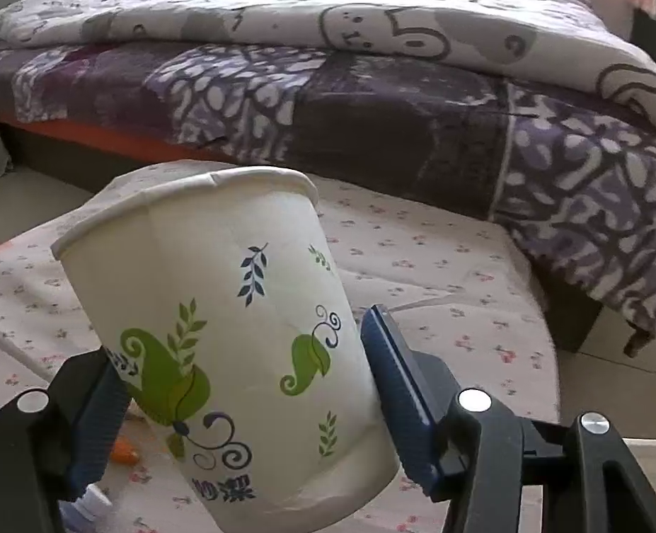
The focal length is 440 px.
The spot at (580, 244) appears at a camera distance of 0.43 meters.
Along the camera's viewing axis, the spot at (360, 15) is 0.58 meters out.
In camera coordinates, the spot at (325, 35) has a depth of 0.61 meters.
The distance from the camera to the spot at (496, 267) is 0.40 meters.
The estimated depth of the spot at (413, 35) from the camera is 0.55 meters.
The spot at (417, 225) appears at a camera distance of 0.45 meters.
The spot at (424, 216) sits 0.46 meters from the camera.
